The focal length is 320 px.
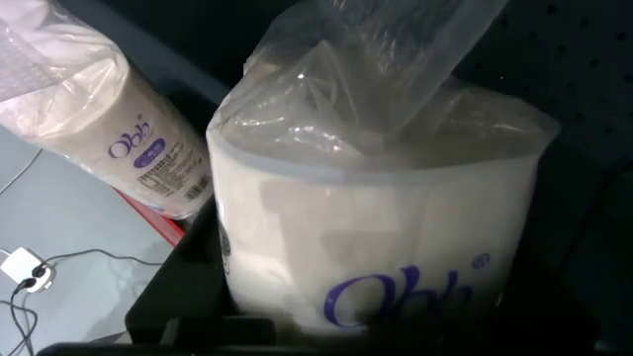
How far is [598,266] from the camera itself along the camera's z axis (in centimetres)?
28.3

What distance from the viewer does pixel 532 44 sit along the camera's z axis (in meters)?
0.27

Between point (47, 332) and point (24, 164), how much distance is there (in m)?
0.71

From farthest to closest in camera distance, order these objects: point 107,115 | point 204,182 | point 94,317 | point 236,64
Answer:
1. point 94,317
2. point 236,64
3. point 204,182
4. point 107,115

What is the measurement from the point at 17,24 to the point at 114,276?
4.139 ft

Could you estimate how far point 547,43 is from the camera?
0.26 metres

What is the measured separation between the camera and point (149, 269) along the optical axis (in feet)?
3.97

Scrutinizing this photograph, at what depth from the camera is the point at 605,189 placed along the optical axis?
0.975 feet

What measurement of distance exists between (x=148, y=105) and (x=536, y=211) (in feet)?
1.11

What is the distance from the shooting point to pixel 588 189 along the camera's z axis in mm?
300

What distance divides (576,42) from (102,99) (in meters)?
0.33

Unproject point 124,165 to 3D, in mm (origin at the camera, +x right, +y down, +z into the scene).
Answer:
(-121, -9, 209)

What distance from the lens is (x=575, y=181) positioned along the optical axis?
304 millimetres

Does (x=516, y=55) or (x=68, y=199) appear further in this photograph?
(x=68, y=199)

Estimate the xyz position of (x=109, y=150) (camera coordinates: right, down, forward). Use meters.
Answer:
(-0.120, -0.017, 0.193)

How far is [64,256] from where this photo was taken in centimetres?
126.3

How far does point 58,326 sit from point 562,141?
1.54 meters

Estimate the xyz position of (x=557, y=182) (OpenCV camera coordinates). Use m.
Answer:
(0.232, 0.003, 0.307)

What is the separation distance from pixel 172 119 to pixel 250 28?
0.23 m

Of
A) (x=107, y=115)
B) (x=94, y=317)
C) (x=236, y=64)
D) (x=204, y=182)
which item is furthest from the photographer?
(x=94, y=317)

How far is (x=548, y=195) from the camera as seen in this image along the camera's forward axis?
0.31 m

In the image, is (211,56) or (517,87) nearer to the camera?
(517,87)

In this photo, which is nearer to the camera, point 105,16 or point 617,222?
point 617,222
